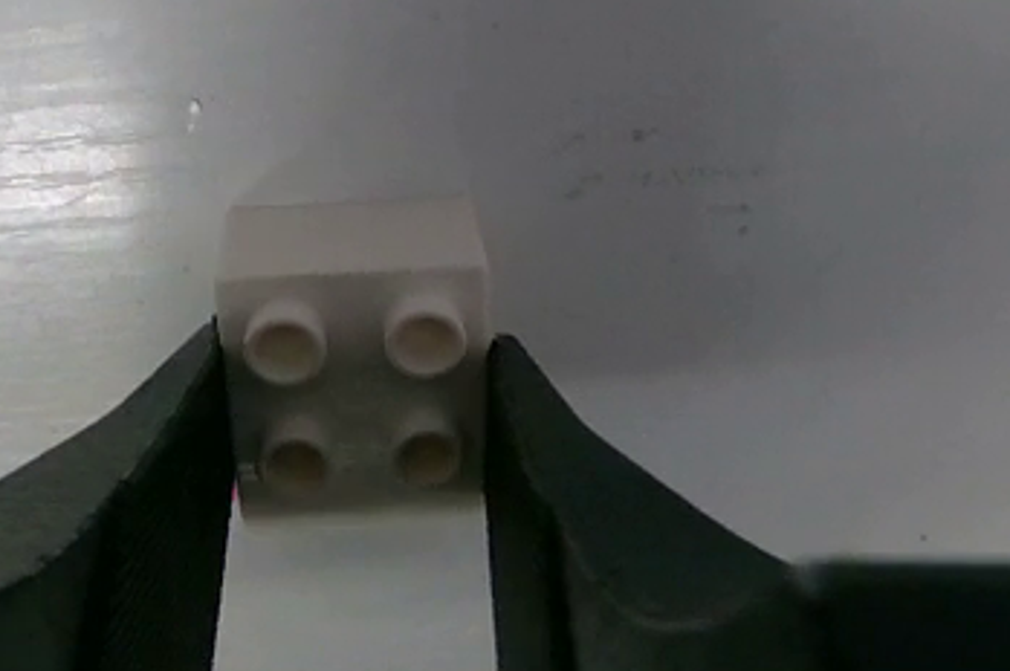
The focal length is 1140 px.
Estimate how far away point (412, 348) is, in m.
0.129
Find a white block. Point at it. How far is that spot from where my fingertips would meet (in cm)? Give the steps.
Where the fingertips would meet: at (362, 347), depth ≈ 14.9 cm
White block: at (357, 334), depth ≈ 13.0 cm
Forward = object depth − fingertip depth = 13.0 − 14.9 = -1.9 cm
Right of the fingertips ≈ 0.0 cm
Down from the fingertips ≈ -0.4 cm
Total distance = √(forward² + right² + down²) = √((-1.9)² + 0.0² + (-0.4)²) = 1.9 cm
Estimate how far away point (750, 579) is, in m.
0.072
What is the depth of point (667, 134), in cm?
14.4
